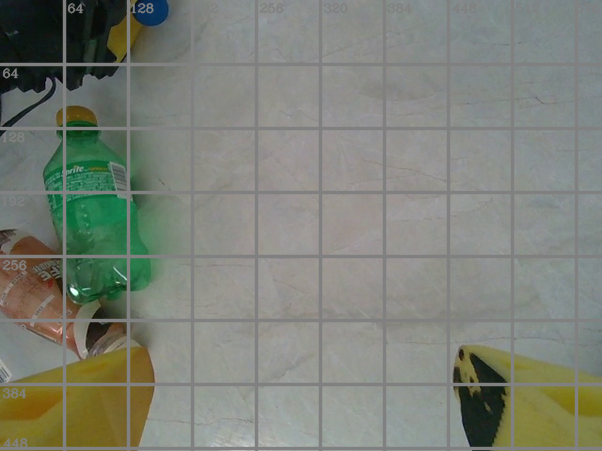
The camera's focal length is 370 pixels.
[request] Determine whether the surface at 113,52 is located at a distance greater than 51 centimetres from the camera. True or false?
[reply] False.
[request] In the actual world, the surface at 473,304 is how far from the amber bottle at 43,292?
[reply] ~30.7 centimetres.
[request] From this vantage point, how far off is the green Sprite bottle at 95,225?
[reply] ~26.9 centimetres.
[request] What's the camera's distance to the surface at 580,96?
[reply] ~20.4 centimetres.
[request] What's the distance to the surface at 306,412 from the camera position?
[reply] ~24.7 centimetres.
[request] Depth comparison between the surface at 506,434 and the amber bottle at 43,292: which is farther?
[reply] The amber bottle at 43,292.
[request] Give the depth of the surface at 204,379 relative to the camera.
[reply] ~27.8 centimetres.
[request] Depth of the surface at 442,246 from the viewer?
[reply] ~22.4 centimetres.
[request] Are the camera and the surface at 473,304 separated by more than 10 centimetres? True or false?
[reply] True.
